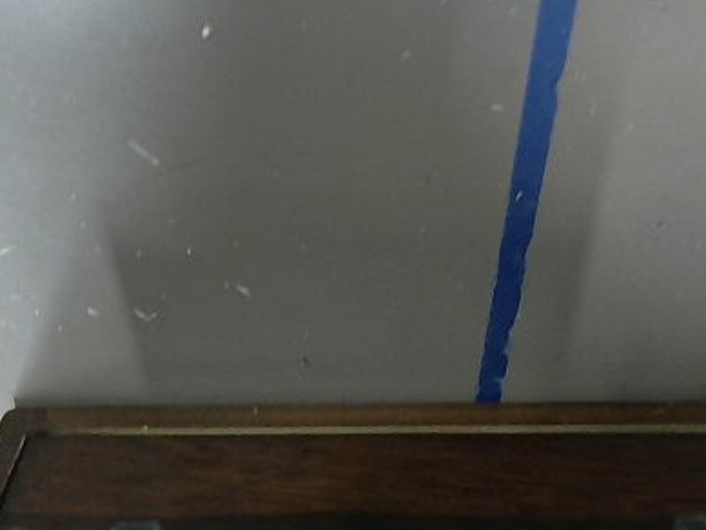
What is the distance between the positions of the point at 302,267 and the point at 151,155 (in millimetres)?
61

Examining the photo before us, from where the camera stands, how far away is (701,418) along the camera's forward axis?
310mm

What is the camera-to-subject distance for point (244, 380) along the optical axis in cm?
31.3

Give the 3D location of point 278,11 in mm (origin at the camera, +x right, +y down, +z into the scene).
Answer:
(-20, -68, 232)

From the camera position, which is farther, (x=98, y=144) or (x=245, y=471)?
(x=245, y=471)

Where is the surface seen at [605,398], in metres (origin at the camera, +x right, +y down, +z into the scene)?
(0.095, 0.050, 0.317)

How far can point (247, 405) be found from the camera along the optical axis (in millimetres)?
320

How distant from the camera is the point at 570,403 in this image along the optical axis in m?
0.318

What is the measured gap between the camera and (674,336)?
299 millimetres

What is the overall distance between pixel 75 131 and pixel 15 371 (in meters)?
0.107

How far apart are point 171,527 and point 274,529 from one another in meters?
0.034

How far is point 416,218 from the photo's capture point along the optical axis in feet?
0.889

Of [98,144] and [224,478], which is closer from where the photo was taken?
[98,144]

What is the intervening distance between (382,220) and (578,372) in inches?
3.90

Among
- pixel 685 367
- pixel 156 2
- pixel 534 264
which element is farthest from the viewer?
pixel 685 367

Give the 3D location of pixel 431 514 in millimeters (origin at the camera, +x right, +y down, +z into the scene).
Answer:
(26, 84, 280)

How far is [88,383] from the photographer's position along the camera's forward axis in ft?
1.035

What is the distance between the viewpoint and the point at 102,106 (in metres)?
0.249

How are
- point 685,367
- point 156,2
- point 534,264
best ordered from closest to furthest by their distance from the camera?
point 156,2, point 534,264, point 685,367

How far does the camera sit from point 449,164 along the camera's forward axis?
10.20 inches

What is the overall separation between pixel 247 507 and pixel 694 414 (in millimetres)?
166

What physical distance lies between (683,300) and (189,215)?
168mm

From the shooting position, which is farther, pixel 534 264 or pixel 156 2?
pixel 534 264
